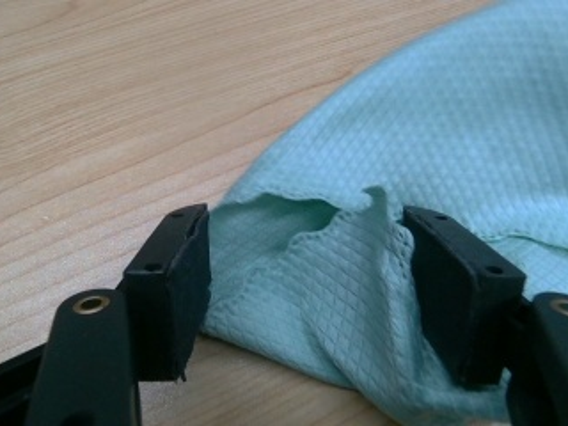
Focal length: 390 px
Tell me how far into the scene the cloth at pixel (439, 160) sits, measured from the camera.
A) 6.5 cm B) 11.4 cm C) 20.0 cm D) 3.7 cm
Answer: B)
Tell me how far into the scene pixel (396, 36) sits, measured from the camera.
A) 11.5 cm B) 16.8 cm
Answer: B)
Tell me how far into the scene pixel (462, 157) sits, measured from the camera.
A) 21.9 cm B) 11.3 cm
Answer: B)
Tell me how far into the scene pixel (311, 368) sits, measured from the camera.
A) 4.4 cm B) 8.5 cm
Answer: B)
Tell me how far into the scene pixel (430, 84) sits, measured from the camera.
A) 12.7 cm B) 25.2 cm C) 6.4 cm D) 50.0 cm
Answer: A)
